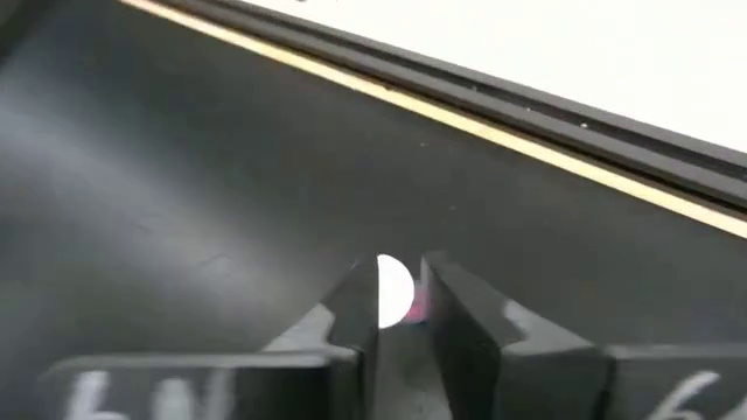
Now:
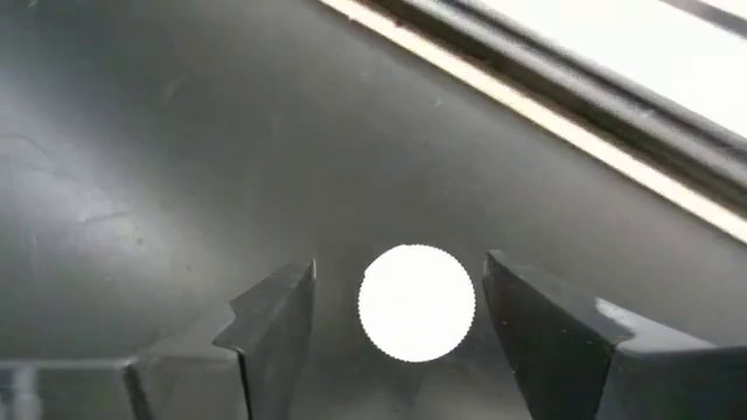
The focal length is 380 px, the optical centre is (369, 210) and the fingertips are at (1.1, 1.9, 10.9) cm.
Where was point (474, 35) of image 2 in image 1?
[441, 88]
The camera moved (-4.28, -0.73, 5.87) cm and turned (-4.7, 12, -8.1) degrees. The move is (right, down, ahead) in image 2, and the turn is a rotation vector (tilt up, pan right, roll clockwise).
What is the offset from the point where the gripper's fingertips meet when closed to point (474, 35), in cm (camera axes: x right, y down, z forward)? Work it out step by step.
Match in image 1: (441, 88)
Lens distortion: small
Without the rotation = (441, 88) rotated by (4.7, -12, 8.1) degrees = (380, 62)
Parallax in x = 380 − 474 = -94 px
Pixels from centre = 380 − 369 = 11 px
Depth = (focal length × move right − pixels from centre × move ahead) / parallax = (380 × (-4.28) − 11 × 5.87) / (-94) = (-1626.4 − 64.57) / (-94) = -1690.97 / (-94) = 18.0 cm
Right of the camera = (x − centre x) × depth / focal length = (474 − 369) × 18.0 / 380 = 5.0 cm
Down from the camera = (y − centre y) × depth / focal length = (35 − 210) × 18.0 / 380 = -8.3 cm
From the fingertips = (right, down, depth) − fingertips = (5.0, -8.3, 18.0) − (1.1, 1.9, 10.9) = (3.9, -10.2, 7.1) cm
Between the fingers? no
